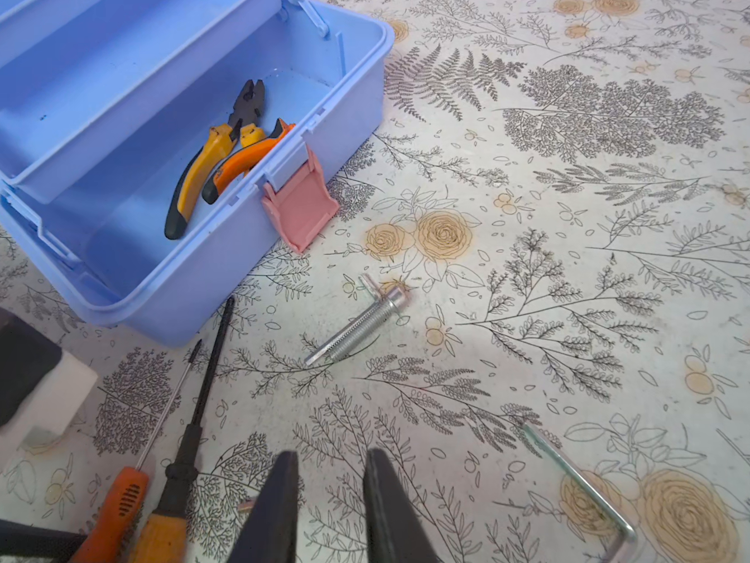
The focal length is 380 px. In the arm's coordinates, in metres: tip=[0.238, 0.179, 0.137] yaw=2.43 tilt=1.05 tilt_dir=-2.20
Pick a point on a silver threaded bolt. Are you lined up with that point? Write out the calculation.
Silver threaded bolt: pixel (358, 327)
Spot straight below the gripper: (362, 496)
Offset right in the picture ≈ 0.003 m
Offset up in the picture ≈ 0.085 m
Picture right, in the arm's axes = (cos(yaw), sin(yaw)) = (cos(2.43), sin(2.43)) = (-0.757, 0.653)
Picture up, in the arm's axes = (-sin(yaw), cos(yaw)) = (-0.653, -0.757)
Move = offset right × picture right + offset up × picture up = 0.003 × (-0.757, 0.653) + 0.085 × (-0.653, -0.757) = (-0.058, -0.062) m
Target = tip + move = (0.238, 0.179) + (-0.058, -0.062) = (0.180, 0.117) m
Length of the move = √((-0.058)² + (-0.062)²) = 0.085 m
Lined up (within 0.02 m)? 0.085 ≥ 0.02, so no
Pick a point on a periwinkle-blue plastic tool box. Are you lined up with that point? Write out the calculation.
Periwinkle-blue plastic tool box: pixel (207, 291)
Spot straight below the gripper: (362, 496)
Offset right in the picture ≈ -0.091 m
Offset up in the picture ≈ 0.107 m
Picture right, in the arm's axes = (cos(yaw), sin(yaw)) = (cos(2.43), sin(2.43)) = (-0.757, 0.653)
Picture up, in the arm's axes = (-sin(yaw), cos(yaw)) = (-0.653, -0.757)
Move = offset right × picture right + offset up × picture up = -0.091 × (-0.757, 0.653) + 0.107 × (-0.653, -0.757) = (-0.001, -0.140) m
Target = tip + move = (0.238, 0.179) + (-0.001, -0.140) = (0.237, 0.039) m
Length of the move = √((-0.001)² + (-0.140)²) = 0.140 m
Lined up (within 0.02 m)? 0.140 ≥ 0.02, so no
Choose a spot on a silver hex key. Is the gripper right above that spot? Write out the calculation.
Silver hex key: pixel (590, 491)
Spot straight below the gripper: (362, 496)
Offset right in the picture ≈ 0.113 m
Offset up in the picture ≈ 0.000 m
Picture right, in the arm's axes = (cos(yaw), sin(yaw)) = (cos(2.43), sin(2.43)) = (-0.757, 0.653)
Picture up, in the arm's axes = (-sin(yaw), cos(yaw)) = (-0.653, -0.757)
Move = offset right × picture right + offset up × picture up = 0.113 × (-0.757, 0.653) + 0.000 × (-0.653, -0.757) = (-0.086, 0.074) m
Target = tip + move = (0.238, 0.179) + (-0.086, 0.074) = (0.152, 0.253) m
Length of the move = √((-0.086)² + 0.074²) = 0.113 m
Lined up (within 0.02 m)? 0.113 ≥ 0.02, so no
